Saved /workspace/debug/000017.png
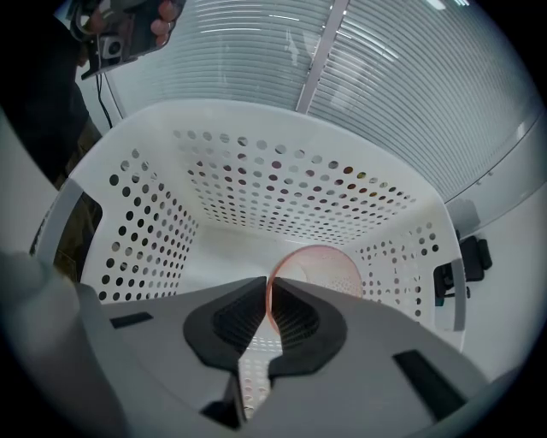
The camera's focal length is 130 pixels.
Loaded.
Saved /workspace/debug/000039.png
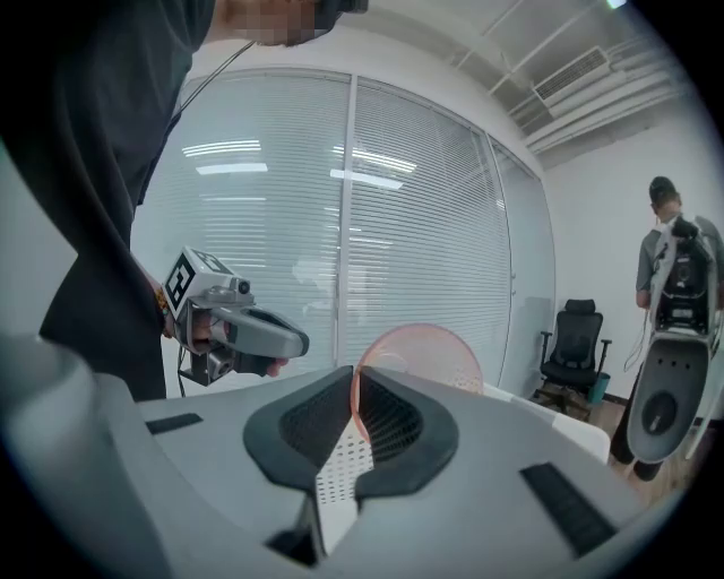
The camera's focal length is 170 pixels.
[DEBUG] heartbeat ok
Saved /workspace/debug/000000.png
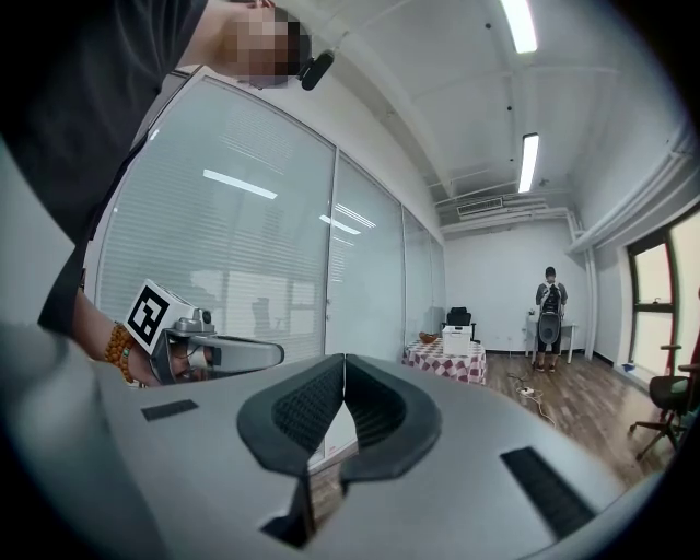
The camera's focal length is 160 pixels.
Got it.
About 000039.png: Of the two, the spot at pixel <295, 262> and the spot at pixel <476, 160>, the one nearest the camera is the spot at pixel <295, 262>.
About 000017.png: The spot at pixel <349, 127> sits 40.2 cm from the camera.
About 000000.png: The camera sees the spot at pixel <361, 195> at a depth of 137.3 cm.
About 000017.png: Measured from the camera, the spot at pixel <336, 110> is 36.3 cm away.
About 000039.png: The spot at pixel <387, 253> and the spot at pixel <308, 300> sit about 36.2 cm from each other.
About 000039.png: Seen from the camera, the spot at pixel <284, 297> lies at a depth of 59.0 cm.
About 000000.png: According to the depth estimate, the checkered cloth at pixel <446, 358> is 120.1 cm from the camera.
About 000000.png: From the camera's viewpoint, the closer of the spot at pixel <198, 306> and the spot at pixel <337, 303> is the spot at pixel <198, 306>.
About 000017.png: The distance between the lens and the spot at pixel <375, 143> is 41.1 cm.
